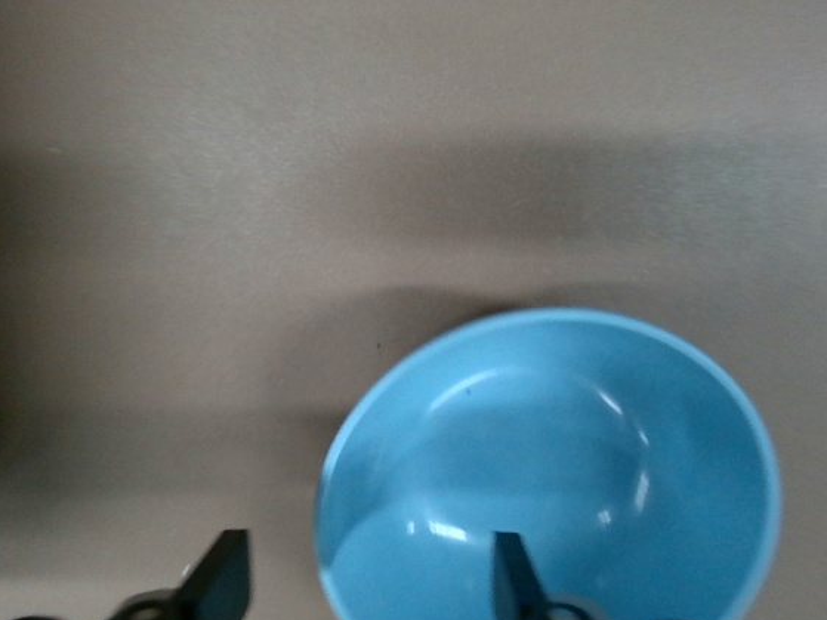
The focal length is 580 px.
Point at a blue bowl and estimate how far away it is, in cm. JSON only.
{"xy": [583, 432], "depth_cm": 20.7}
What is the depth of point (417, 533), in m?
0.208
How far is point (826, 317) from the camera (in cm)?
20.3
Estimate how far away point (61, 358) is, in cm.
20.4
